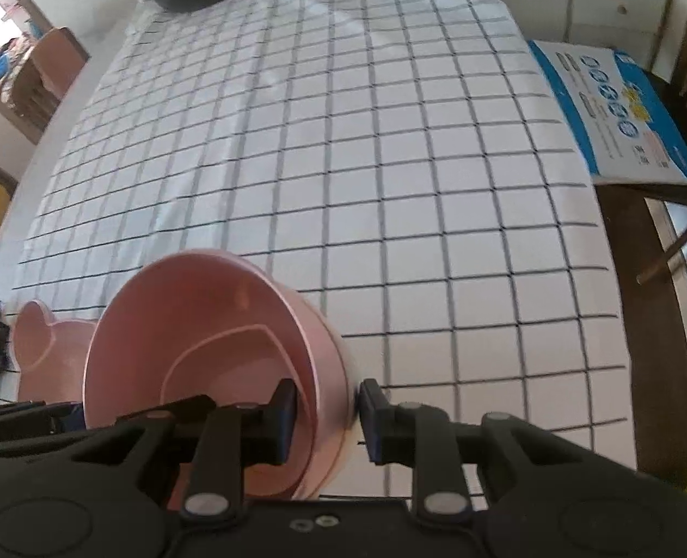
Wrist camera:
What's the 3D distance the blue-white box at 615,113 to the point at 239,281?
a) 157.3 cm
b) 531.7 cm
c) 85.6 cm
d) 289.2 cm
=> c
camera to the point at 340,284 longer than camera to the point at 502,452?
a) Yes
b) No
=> a
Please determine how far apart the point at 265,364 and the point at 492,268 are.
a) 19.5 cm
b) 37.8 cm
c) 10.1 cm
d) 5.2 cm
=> a
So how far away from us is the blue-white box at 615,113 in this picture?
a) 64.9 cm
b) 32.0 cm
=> a
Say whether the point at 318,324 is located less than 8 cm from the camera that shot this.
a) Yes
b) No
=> b
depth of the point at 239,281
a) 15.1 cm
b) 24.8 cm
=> a
